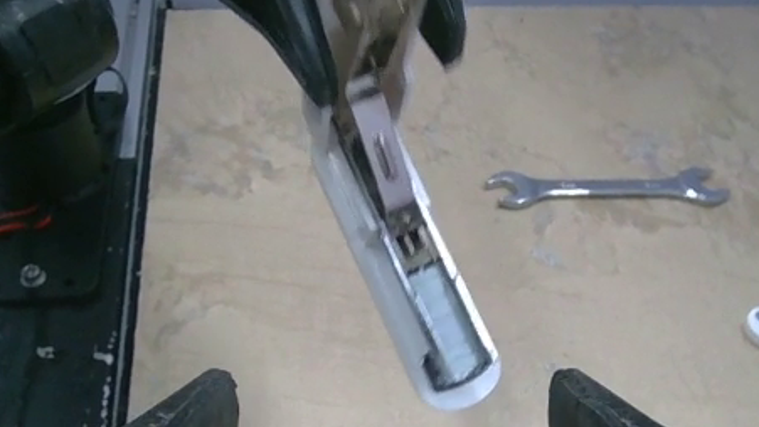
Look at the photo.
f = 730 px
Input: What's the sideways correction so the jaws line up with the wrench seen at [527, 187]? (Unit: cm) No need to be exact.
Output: right 9
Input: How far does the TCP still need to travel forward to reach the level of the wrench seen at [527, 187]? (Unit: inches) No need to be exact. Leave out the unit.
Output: 12
